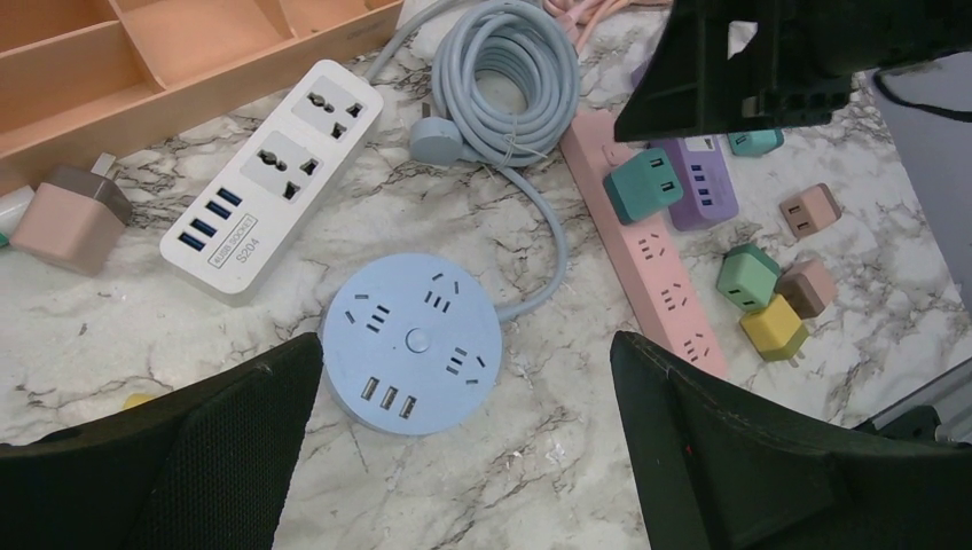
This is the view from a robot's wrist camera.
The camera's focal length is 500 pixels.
Prompt: Scanning the image right to left, which of the plug located at 433,136 or the white power strip located at 227,240 would the arm reach last?
Response: The white power strip.

Prompt: For someone opposite the camera, to bring the plug located at 433,136 closer to the white power strip located at 227,240, should I say move it to your left or right?
Response: Right.

